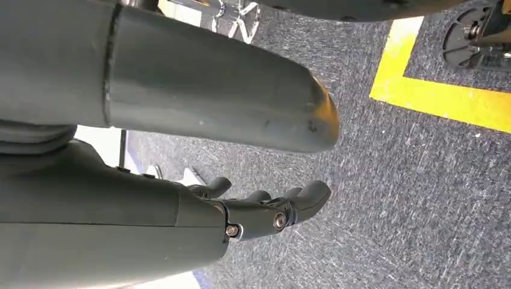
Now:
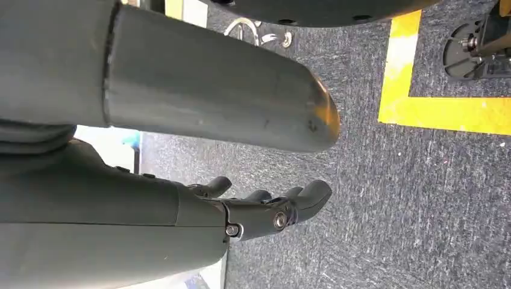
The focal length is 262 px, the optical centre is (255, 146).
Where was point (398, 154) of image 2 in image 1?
[382, 131]
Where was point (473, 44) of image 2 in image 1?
[474, 32]
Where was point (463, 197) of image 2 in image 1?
[431, 179]
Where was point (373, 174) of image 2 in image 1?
[355, 147]
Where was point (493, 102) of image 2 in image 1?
[479, 93]
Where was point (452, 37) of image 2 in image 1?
[458, 20]
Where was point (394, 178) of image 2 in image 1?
[374, 154]
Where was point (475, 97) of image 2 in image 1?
[464, 86]
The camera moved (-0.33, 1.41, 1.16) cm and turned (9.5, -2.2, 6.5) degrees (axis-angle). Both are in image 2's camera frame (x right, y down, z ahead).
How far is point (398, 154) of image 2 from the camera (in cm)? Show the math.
Match in image 1: (382, 131)
Lens distortion: small
With the camera's turn undone = (382, 131) rotated by (-9.5, 2.2, -6.5) degrees = (395, 159)
Disparity in y = 159 - 154 = 5 px, too small to triangulate
Estimated depth ≈ 62.3 cm
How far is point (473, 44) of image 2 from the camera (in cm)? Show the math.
Match in image 1: (474, 32)
Lens distortion: small
With the camera's turn undone = (474, 32) rotated by (-9.5, 2.2, -6.5) degrees = (465, 55)
Disparity in y = 55 - 44 = 11 px
Pixels from centre = 55 - 146 = -91 px
Depth = (focal length × move down - pixels from centre × move ahead) / disparity = (262 × 1.41 - (-91) × 1.16) / 11 = (369.42 - (-105.56)) / 11 = 474.98 / 11 = 43.2 cm
